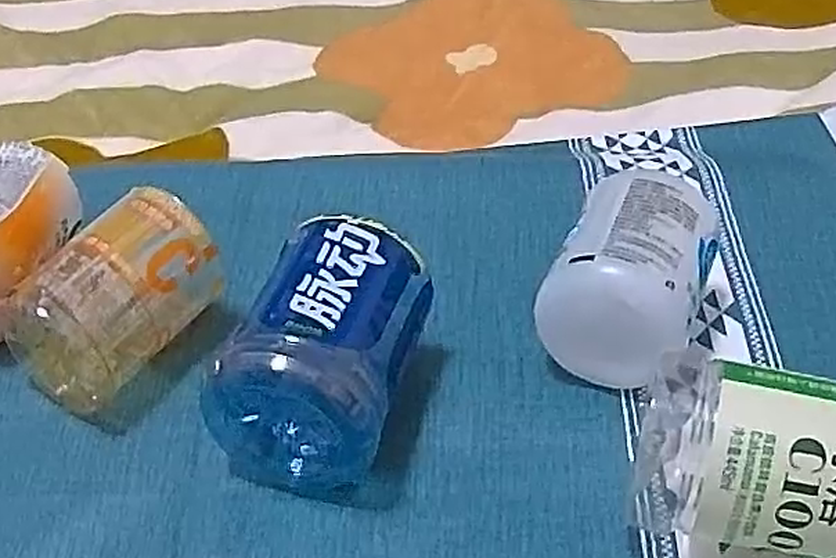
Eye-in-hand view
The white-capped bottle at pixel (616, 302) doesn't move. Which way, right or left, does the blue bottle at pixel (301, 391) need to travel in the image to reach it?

right

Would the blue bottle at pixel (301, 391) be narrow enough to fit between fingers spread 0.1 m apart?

Yes

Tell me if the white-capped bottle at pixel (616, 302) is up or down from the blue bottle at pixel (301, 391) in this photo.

up

